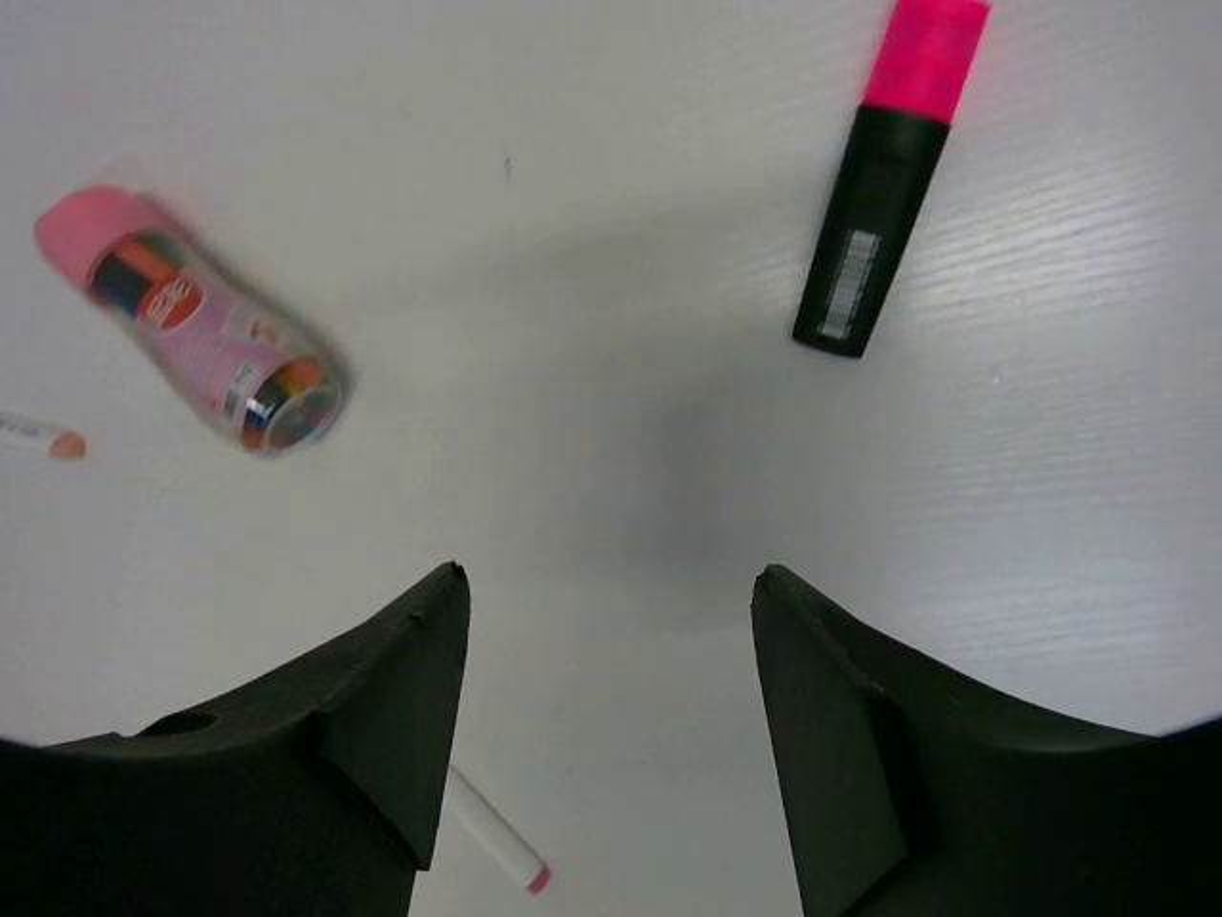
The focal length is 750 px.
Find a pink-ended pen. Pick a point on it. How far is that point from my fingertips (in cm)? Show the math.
Where the fingertips would meet: at (610, 577), depth ≈ 14.9 cm
Pink-ended pen: at (902, 128), depth ≈ 21.5 cm
Ahead = object depth − fingertip depth = 21.5 − 14.9 = 6.6 cm
Right of the fingertips ≈ 8.3 cm
Down from the fingertips ≈ -11.9 cm
Total distance = √(ahead² + right² + down²) = √(6.6² + 8.3² + (-11.9)²) = 15.9 cm
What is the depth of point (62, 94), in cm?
31.2
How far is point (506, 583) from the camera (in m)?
0.309
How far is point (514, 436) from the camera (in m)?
0.292
